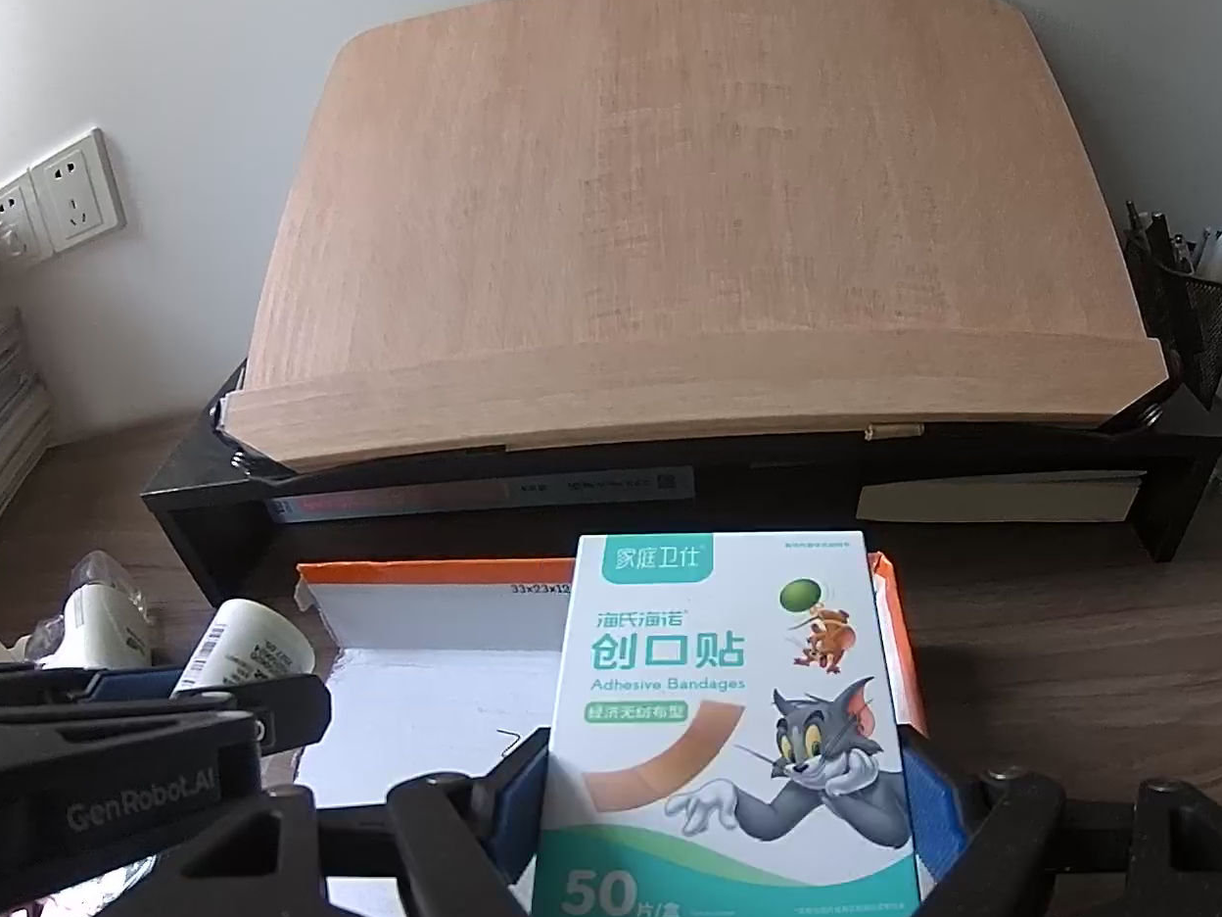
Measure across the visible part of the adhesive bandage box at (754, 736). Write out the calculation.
Actual span ≈ 6.1 cm
Endpoints: (551, 738), (896, 735)
Apparent span = sqrt((896 - 551)^2 + (738 - 735)^2) = 345 px
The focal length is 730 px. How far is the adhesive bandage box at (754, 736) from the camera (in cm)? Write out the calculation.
Distance = focal length * actual span / apparent span = 730 * 6.1 / 345 = 12.9 cm
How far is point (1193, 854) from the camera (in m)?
0.07
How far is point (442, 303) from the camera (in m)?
0.26
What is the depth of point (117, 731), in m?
0.09
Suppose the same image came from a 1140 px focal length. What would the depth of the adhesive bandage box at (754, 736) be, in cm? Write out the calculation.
Distance = focal length * actual span / apparent span = 1140 * 6.1 / 345 = 20.2 cm
